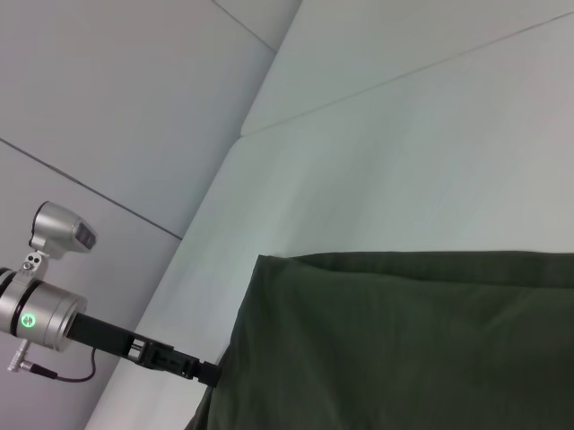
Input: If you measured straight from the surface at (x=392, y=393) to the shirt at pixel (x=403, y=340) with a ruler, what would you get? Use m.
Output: 0.037 metres
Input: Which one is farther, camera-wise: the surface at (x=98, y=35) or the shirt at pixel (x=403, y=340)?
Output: The surface at (x=98, y=35)
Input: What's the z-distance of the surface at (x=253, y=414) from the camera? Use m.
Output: 0.459 metres
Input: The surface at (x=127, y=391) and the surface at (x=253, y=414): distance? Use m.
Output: 0.364 metres
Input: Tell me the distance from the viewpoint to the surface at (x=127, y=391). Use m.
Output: 0.757 metres
